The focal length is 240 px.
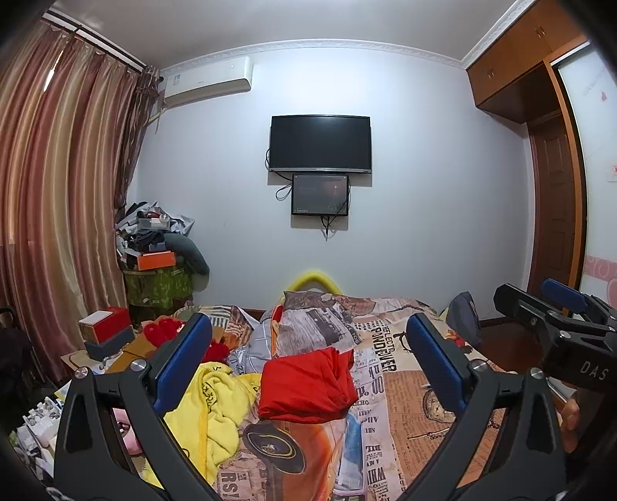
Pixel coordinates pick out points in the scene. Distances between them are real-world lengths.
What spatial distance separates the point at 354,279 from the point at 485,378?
165.5 centimetres

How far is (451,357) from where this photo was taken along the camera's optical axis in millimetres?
81

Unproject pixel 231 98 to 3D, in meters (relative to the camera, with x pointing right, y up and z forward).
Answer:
(-0.623, 1.209, 1.553)

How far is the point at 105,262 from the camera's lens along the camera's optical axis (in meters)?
1.208

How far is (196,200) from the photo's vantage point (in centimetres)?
168.0

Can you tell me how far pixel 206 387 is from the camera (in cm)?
45.0

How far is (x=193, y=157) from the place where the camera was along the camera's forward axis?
1.636 metres

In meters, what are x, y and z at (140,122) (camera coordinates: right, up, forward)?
(-1.468, 1.097, 1.447)

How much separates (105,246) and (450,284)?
102.99 inches

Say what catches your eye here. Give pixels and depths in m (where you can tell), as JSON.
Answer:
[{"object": "newspaper-print cover", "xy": [409, 397], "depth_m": 0.436}, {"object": "curtain", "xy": [58, 212]}, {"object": "crumpled red garment", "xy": [305, 385], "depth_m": 0.511}, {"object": "wooden wardrobe", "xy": [555, 200]}, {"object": "yellow garment", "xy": [216, 401], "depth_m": 0.418}]

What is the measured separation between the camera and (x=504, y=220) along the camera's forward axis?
1533 mm

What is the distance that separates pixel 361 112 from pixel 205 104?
1267 mm

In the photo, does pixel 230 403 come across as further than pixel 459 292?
No

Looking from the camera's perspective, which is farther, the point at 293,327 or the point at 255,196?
the point at 255,196

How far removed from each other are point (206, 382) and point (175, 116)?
81.68 inches

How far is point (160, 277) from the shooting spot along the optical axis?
132.4cm

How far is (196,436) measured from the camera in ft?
1.015
